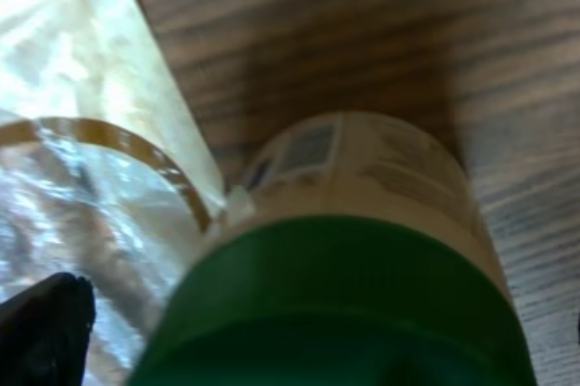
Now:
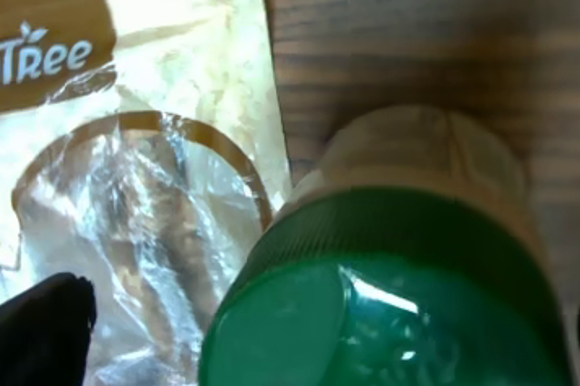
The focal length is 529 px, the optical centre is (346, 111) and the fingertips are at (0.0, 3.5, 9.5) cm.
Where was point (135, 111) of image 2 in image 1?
[2, 125]
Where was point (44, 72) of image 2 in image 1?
out of view
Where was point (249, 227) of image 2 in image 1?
[181, 226]
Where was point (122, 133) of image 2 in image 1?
out of view
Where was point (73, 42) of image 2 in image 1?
out of view
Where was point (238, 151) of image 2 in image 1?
[141, 142]
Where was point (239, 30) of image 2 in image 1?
out of view
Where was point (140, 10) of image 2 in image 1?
out of view
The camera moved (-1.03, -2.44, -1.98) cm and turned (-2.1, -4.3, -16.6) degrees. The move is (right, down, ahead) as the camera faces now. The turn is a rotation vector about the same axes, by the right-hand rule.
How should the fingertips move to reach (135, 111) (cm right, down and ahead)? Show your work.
Same point in image 1: (2, 125)
Lens distortion: small
With the camera's turn undone = (2, 125) rotated by (2.1, 4.3, 16.6) degrees = (67, 16)
Disparity in y = 16 - 111 = -95 px
Pixels from centre = 16 - 111 = -95 px
Depth = (focal length * move down - pixels from centre * move ahead) / disparity = (529 * (-2.44) - (-95) * (-1.98)) / (-95) = (-1290.76 - 188.1) / (-95) = -1478.86 / (-95) = 15.6 cm
Right of the camera = (x - centre x) * depth / focal length = (135 - 346) * 15.6 / 529 = -6.2 cm
Down from the camera = (y - centre y) * depth / focal length = (111 - 111) * 15.6 / 529 = 0.0 cm
From the fingertips = (right, down, depth) - fingertips = (-6.2, 0.0, 15.6) - (0.0, 3.5, 9.5) = (-6.2, -3.5, 6.1) cm
Would the fingertips close on that exact spot? no
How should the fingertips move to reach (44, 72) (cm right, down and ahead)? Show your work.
Same point in image 1: out of view, so can't triangulate
Estimated depth: about 15.3 cm
Right of the camera = (x - centre x) * depth / focal length = (44 - 346) * 15.3 / 529 = -8.7 cm
Down from the camera = (y - centre y) * depth / focal length = (72 - 111) * 15.3 / 529 = -1.1 cm
From the fingertips = (right, down, depth) - fingertips = (-8.7, -1.1, 15.3) - (0.0, 3.5, 9.5) = (-8.7, -4.6, 5.8) cm
Would the fingertips close on that exact spot? no
